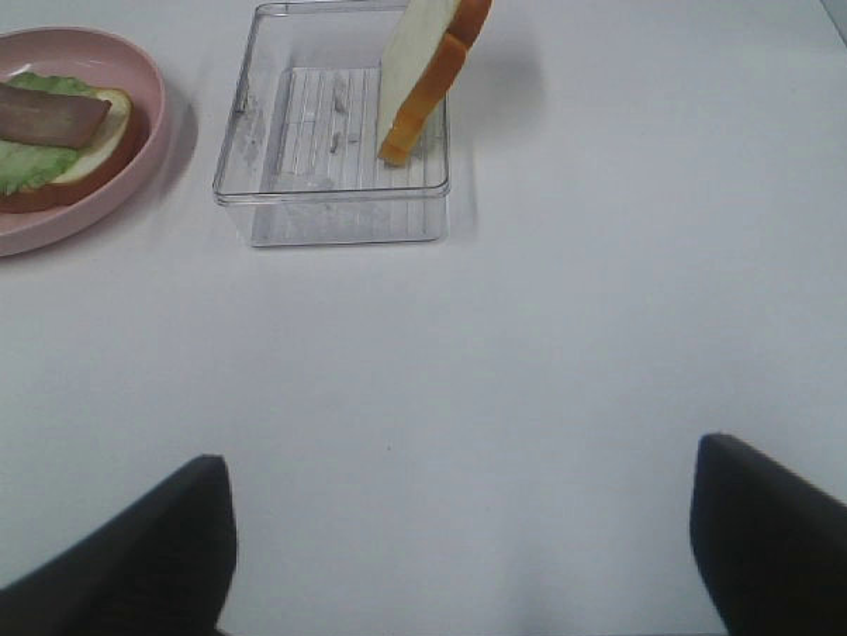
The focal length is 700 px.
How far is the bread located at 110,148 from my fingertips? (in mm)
416 millimetres in a straight line.

